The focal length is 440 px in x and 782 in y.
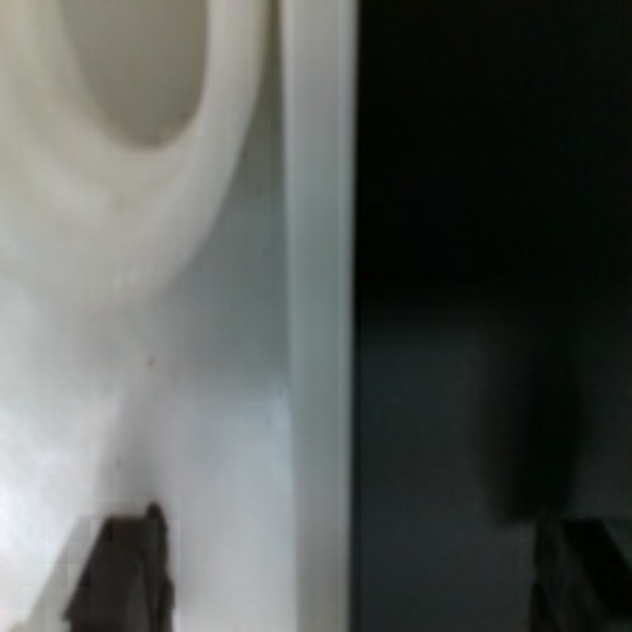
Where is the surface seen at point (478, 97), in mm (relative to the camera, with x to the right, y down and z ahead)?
(29, -22, 82)

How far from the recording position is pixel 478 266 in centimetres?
8.9

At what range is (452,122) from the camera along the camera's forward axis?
82 millimetres

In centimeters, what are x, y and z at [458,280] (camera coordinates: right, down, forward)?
(2.8, -0.3, 8.9)

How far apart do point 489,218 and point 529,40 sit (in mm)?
19

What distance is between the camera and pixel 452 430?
9.7cm

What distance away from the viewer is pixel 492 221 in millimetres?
87

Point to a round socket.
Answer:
(128,100)

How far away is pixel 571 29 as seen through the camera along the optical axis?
0.08 meters

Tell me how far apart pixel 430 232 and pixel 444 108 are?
1.3 centimetres

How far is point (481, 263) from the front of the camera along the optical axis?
89mm

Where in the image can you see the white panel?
(198, 368)

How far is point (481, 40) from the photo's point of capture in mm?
80

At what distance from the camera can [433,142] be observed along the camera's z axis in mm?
83
